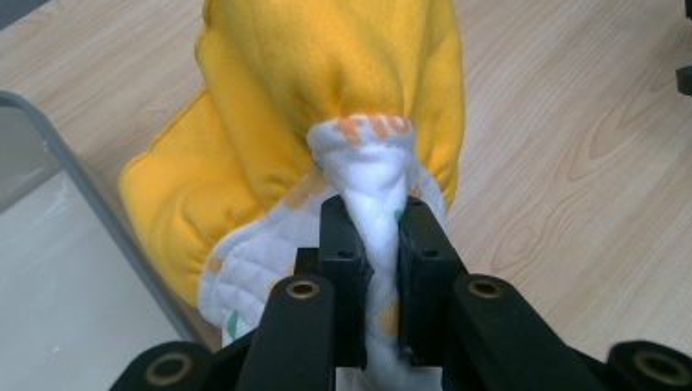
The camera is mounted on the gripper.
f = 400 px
> The spot at (61, 232) vs the yellow cloth at (327, 85): how much deeper into the scene is the first, in inches? Number only.
8.0
> What is the depth value of the spot at (524, 322), in inches? Number only.
2.5
> Tell me the distance from the camera to the spot at (107, 237). Answer in inches. Number only.
11.5
